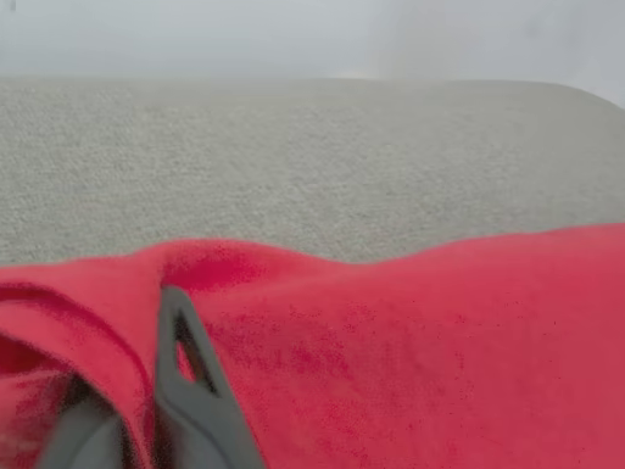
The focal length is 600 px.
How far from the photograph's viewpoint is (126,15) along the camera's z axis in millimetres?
516

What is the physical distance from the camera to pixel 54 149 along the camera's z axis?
8.97 inches

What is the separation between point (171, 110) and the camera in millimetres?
287

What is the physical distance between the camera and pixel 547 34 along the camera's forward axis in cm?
94.7

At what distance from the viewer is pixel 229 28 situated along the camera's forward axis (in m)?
0.608

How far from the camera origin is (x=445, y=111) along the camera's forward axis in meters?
0.425

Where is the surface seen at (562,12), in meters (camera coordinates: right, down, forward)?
(0.332, -0.304, 0.924)

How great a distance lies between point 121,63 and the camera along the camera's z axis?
55.3 cm

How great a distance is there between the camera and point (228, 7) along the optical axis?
583mm

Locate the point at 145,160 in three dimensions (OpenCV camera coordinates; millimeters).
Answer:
(-69, -31, 247)

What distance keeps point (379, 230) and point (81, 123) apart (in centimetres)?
13.9

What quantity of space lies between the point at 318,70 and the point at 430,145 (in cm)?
39.3

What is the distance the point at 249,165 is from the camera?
0.276 metres

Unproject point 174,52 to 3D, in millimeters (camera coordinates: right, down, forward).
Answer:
(-133, -183, 586)

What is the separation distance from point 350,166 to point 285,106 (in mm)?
54

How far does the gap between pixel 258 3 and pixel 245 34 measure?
36 mm
